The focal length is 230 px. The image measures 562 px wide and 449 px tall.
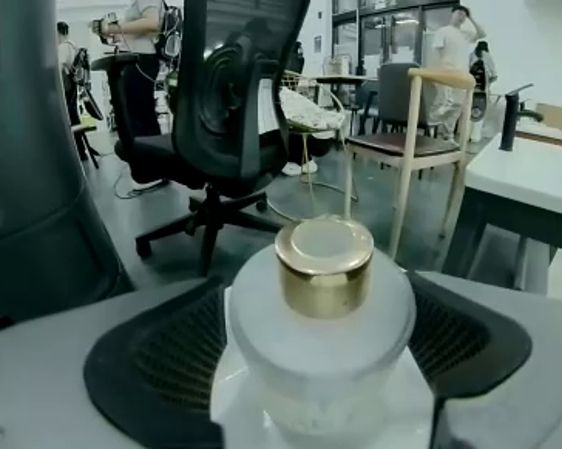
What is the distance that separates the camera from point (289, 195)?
1.43m

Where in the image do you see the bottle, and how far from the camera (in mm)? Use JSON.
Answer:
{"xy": [321, 369], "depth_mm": 64}

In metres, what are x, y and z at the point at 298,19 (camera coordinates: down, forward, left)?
(-0.655, 0.567, -0.034)

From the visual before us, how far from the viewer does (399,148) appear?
0.68 metres

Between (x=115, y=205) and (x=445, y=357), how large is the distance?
1679 mm

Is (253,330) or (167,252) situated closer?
(253,330)

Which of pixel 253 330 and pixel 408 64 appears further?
pixel 408 64

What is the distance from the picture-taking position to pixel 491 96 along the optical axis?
7.533 ft

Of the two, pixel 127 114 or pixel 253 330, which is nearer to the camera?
pixel 253 330

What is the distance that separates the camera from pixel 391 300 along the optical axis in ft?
0.23

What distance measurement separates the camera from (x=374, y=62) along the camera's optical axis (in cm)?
403.8

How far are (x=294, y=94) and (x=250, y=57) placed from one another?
850 mm

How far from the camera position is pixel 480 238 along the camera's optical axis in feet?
1.38

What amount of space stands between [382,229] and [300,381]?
108.5 cm

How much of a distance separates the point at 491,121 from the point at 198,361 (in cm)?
434.1

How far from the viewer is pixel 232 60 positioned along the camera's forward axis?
515mm

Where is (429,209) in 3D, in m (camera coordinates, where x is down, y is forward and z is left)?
(-0.056, 1.174, -0.845)

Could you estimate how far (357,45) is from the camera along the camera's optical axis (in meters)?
4.14
